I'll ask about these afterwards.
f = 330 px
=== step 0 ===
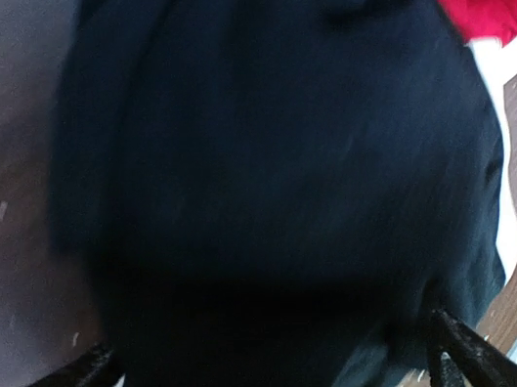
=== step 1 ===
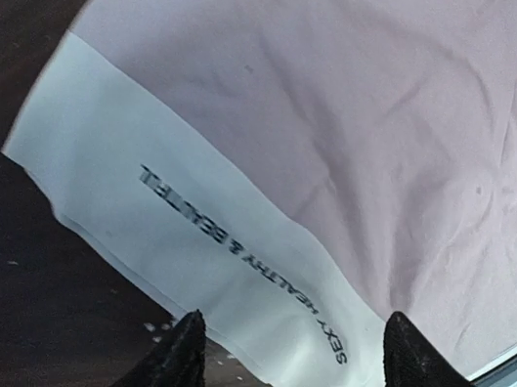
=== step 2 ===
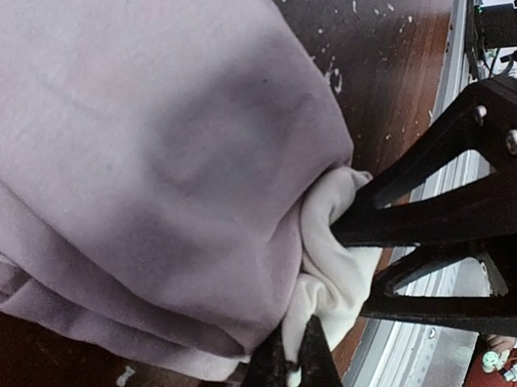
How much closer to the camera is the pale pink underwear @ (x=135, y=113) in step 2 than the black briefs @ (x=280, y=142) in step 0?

5.8 centimetres

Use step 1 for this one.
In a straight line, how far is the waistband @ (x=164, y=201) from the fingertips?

Roughly 8.2 centimetres

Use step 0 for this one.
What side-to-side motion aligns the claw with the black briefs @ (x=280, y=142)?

Left by 0.5 centimetres

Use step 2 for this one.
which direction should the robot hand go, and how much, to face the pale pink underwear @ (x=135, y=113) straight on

Left by 3.0 centimetres, then up by 7.1 centimetres

